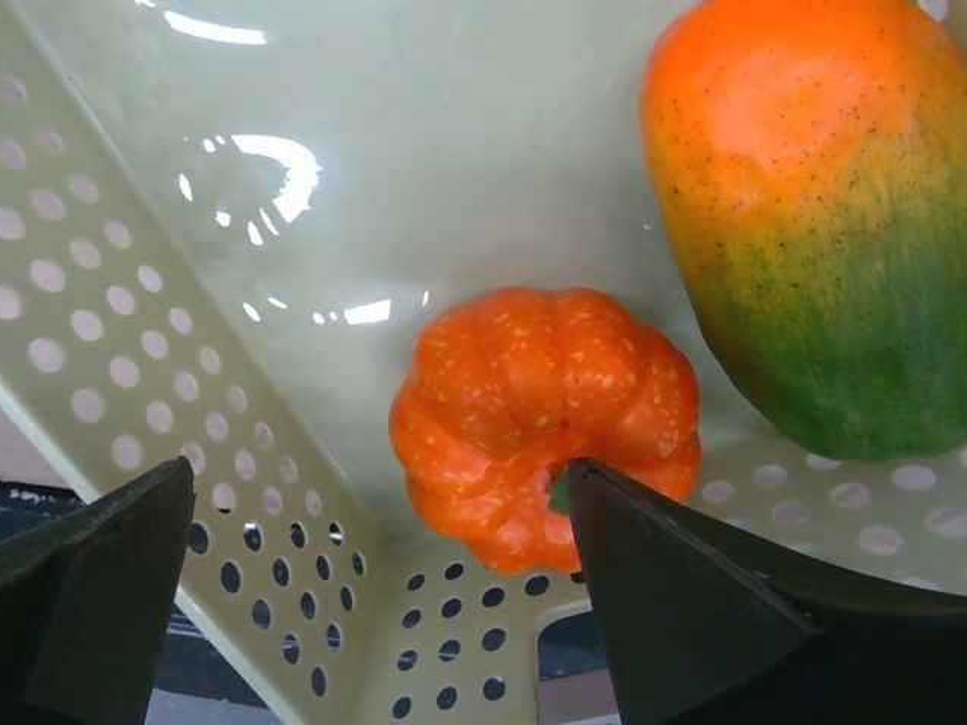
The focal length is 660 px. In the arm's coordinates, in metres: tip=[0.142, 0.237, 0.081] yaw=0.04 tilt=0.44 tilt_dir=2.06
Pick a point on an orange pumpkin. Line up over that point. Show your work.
Orange pumpkin: at (547, 384)
Where the gripper would land: (400, 433)
Error right in the picture: about 0.035 m
Error up in the picture: about 0.021 m
Picture right, in the arm's axes = (cos(yaw), sin(yaw)) = (cos(0.04), sin(0.04)) = (0.999, 0.040)
Picture up, in the arm's axes = (-sin(yaw), cos(yaw)) = (-0.040, 0.999)
Move = error right * picture right + error up * picture up = 0.035 * (0.999, 0.040) + 0.021 * (-0.040, 0.999) = (0.034, 0.022) m
Target = tip + move = (0.142, 0.237) + (0.034, 0.022) = (0.176, 0.259) m
Length of the move = sqrt(0.034^2 + 0.022^2) = 0.040 m
Lined up before the move (within 0.02 m)? 0.040 >= 0.02, so no
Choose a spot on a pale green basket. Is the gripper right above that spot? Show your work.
Pale green basket: at (5, 135)
Where the gripper would land: (400, 433)
Error right in the picture: about -0.102 m
Error up in the picture: about 0.072 m
Picture right, in the arm's axes = (cos(yaw), sin(yaw)) = (cos(0.04), sin(0.04)) = (0.999, 0.040)
Picture up, in the arm's axes = (-sin(yaw), cos(yaw)) = (-0.040, 0.999)
Move = error right * picture right + error up * picture up = -0.102 * (0.999, 0.040) + 0.072 * (-0.040, 0.999) = (-0.105, 0.068) m
Target = tip + move = (0.142, 0.237) + (-0.105, 0.068) = (0.037, 0.305) m
Length of the move = sqrt((-0.105)^2 + 0.068^2) = 0.125 m
Lined up (within 0.02 m)? 0.125 >= 0.02, so no
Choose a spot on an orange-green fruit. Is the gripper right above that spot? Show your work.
Orange-green fruit: at (818, 114)
Where the gripper would land: (400, 433)
Error right in the picture: about 0.076 m
Error up in the picture: about 0.079 m
Picture right, in the arm's axes = (cos(yaw), sin(yaw)) = (cos(0.04), sin(0.04)) = (0.999, 0.040)
Picture up, in the arm's axes = (-sin(yaw), cos(yaw)) = (-0.040, 0.999)
Move = error right * picture right + error up * picture up = 0.076 * (0.999, 0.040) + 0.079 * (-0.040, 0.999) = (0.073, 0.082) m
Target = tip + move = (0.142, 0.237) + (0.073, 0.082) = (0.215, 0.319) m
Length of the move = sqrt(0.073^2 + 0.082^2) = 0.110 m
Lined up (within 0.02 m)? 0.110 >= 0.02, so no
